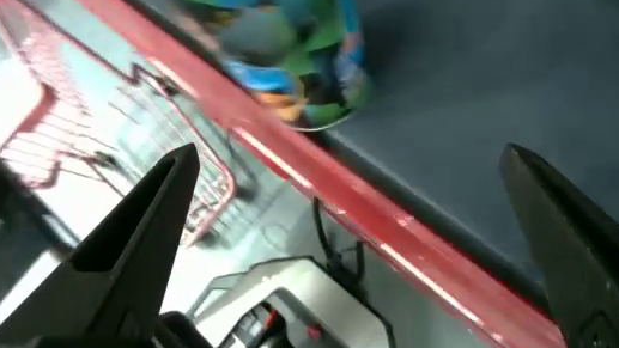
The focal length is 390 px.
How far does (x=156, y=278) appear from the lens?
0.097 m

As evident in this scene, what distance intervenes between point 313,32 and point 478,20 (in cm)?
10.9

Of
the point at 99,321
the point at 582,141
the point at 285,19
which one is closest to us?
the point at 99,321

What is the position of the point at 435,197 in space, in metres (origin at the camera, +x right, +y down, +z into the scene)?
(0.060, 0.012, 0.186)

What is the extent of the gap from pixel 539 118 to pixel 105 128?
62.23 inches

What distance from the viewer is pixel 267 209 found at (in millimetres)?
1244

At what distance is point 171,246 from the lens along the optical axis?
0.107 meters

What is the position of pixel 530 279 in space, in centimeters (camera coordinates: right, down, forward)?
(9.5, 4.5, 16.6)

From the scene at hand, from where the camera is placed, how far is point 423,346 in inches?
39.32

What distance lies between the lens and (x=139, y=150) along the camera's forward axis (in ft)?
4.742

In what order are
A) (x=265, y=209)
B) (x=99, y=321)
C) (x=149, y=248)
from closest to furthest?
(x=99, y=321)
(x=149, y=248)
(x=265, y=209)

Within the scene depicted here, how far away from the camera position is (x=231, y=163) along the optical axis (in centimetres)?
129.6

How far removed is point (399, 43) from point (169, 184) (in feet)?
0.520

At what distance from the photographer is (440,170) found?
189mm

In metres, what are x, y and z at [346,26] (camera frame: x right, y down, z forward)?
(0.016, -0.061, 0.164)

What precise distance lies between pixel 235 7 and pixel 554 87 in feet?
0.502

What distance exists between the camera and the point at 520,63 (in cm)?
19.4

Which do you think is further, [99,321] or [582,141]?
[582,141]

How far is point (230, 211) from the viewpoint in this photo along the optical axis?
4.208ft

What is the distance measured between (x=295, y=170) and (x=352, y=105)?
0.161 feet

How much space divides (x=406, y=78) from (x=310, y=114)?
0.058m

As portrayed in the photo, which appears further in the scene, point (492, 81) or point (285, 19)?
point (492, 81)
